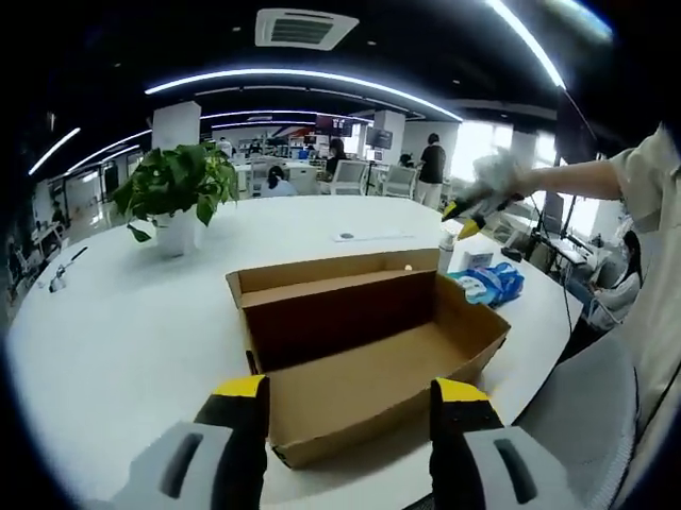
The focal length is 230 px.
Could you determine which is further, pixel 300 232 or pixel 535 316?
pixel 300 232

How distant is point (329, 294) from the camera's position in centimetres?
26.6

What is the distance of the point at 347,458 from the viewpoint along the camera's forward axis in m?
0.172

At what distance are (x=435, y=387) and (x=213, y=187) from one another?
595 mm

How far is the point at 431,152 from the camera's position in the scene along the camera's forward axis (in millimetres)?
2965

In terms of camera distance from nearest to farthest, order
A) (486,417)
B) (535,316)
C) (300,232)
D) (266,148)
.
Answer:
(486,417), (535,316), (300,232), (266,148)

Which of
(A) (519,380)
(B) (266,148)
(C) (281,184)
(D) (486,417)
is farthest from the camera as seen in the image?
(B) (266,148)

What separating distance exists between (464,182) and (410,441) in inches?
206.09

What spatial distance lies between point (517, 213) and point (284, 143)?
19.392 feet

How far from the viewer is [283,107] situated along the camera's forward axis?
15.073 feet

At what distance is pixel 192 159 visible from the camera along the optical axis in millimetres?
341

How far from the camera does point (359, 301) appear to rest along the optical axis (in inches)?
11.49

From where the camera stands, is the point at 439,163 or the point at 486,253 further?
the point at 439,163

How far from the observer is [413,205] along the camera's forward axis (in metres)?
1.192

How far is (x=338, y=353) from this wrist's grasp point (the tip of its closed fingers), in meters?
0.176

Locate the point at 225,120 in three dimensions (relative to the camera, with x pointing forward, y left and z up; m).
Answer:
(4.430, 3.578, 4.447)

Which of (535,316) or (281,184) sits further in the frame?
(281,184)

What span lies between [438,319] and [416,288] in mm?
70

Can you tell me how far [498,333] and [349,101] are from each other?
6.229 metres

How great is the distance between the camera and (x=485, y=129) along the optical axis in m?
3.533

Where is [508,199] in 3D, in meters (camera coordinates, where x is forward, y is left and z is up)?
(0.340, -0.306, 0.153)

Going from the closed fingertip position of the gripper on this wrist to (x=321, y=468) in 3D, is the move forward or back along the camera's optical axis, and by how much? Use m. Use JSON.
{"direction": "forward", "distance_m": 0.035}

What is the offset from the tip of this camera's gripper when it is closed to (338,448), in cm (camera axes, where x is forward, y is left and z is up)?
(3.9, 0.9, -10.9)

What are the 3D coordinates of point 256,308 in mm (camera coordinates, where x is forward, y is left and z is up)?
(227, 102, -34)

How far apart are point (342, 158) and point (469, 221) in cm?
256.0

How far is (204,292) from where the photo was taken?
14.28 inches

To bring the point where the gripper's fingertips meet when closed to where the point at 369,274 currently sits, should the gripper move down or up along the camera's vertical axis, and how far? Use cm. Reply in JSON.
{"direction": "up", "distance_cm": 5.6}
